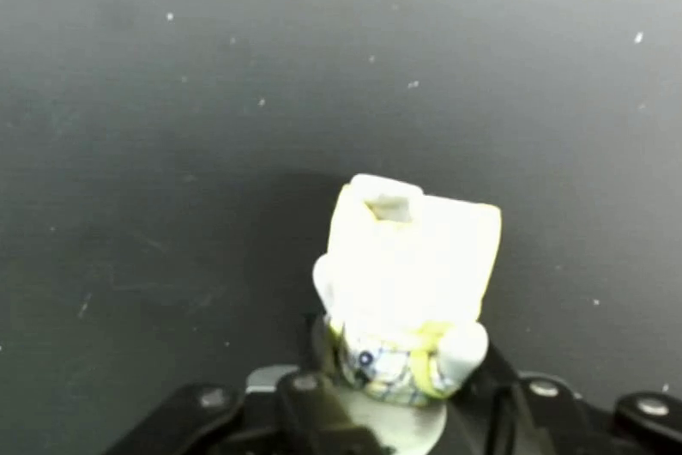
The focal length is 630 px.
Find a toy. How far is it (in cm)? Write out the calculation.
Location: (413, 269)
Edge pixels: (375, 399), (429, 195)
Apparent size = √((429 − 375)² + (399 − 195)²) = 211 px
Actual size ≈ 5.0 cm
Depth = focal length × actual size / apparent size = 630 × 5.0 / 211 = 14.9 cm
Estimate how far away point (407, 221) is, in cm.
14.6
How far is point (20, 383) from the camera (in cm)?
19.1
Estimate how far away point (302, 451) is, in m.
0.099
